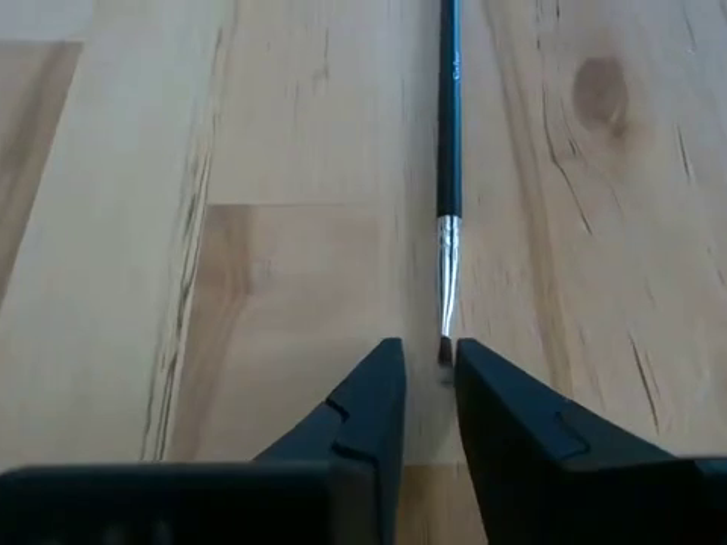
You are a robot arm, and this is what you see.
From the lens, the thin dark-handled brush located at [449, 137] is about 11.8 centimeters away.
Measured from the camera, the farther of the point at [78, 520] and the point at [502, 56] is the point at [502, 56].
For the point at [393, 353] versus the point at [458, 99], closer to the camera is the point at [393, 353].
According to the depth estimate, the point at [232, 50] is 12.7 centimeters from the camera.
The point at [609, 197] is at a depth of 11.4 centimeters.
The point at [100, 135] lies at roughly 11.6 centimeters from the camera.
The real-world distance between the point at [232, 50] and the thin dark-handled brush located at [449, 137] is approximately 6.0 centimeters.
